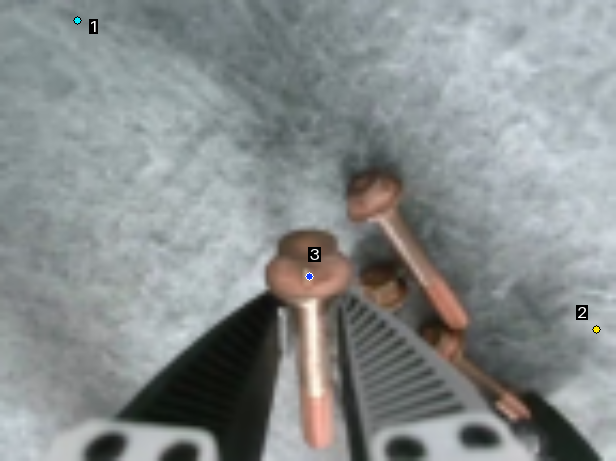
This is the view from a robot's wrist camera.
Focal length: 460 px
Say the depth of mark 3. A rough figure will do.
0.11 meters
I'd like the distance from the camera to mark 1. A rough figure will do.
0.14 meters
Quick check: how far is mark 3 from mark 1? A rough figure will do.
0.11 meters
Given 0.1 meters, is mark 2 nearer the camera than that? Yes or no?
no
